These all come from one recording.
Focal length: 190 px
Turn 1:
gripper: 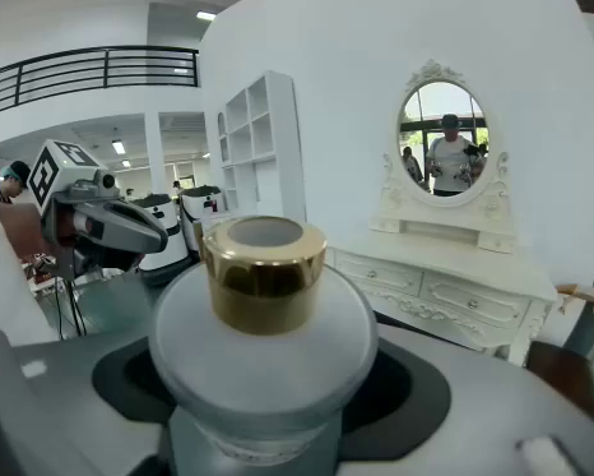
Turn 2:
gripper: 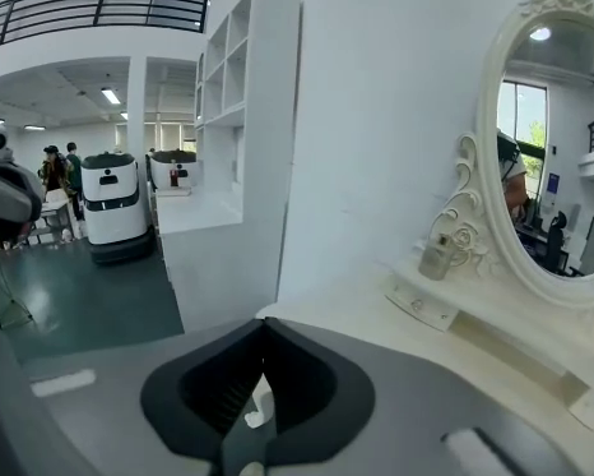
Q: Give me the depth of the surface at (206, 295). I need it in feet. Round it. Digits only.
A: 3
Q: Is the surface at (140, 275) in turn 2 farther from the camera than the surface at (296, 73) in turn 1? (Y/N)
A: Y
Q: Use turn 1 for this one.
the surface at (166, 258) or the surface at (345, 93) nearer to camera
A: surface at (345, 93)
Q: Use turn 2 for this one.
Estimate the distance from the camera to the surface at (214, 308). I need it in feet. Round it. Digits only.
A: 3
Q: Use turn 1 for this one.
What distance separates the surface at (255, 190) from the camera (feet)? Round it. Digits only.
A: 7
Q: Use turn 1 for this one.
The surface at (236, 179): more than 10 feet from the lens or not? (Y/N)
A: N
